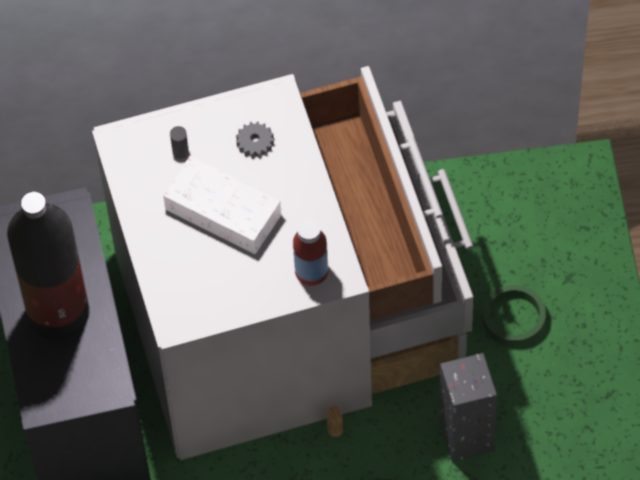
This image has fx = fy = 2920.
Query: How far back from the lens is the box located at (222, 205)? Use a full sentence.
Result: From where the picture was taken, the box located at (222, 205) is about 4.04 m away.
Query: How far back from the lens is the bottle located at (310, 253)? Use a full sentence.
Result: From where the picture was taken, the bottle located at (310, 253) is about 3.94 m away.
Query: How far back from the lens is the surface at (95, 188)? Use a full sentence.
Result: From where the picture was taken, the surface at (95, 188) is about 4.97 m away.
Query: How far back from the lens is the surface at (526, 302)? Use a full sentence.
Result: From where the picture was taken, the surface at (526, 302) is about 4.41 m away.
Query: How far back from the lens is the gear located at (251, 134)? Use a full sentence.
Result: From where the picture was taken, the gear located at (251, 134) is about 4.13 m away.
